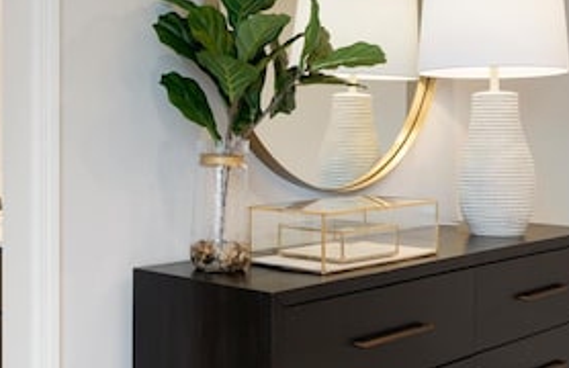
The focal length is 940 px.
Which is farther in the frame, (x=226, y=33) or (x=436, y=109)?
(x=436, y=109)

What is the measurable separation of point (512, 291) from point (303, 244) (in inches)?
25.4

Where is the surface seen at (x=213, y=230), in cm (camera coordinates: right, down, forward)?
(-17, 11, 220)

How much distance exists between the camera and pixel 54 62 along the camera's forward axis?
2013mm

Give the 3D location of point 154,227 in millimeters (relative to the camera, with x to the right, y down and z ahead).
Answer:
(-310, 104, 2244)

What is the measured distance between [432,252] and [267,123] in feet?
1.78

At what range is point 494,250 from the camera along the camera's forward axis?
256 cm

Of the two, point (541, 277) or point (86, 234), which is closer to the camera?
point (86, 234)

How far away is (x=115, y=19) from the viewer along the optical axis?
7.01ft

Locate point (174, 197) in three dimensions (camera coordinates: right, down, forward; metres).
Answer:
(-0.27, 0.03, 2.29)

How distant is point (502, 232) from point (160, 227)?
44.2 inches

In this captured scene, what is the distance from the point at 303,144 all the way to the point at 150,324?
0.74 metres

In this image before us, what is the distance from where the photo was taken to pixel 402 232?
2.82 meters

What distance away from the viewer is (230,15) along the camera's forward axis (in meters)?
2.13

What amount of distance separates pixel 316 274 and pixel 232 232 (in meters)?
0.23

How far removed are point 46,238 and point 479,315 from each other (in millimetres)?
1153

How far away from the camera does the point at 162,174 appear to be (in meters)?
2.27

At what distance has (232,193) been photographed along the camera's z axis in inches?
86.8

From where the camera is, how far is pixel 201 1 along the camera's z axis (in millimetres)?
2344

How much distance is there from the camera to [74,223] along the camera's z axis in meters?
2.07

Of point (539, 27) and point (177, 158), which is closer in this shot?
point (177, 158)
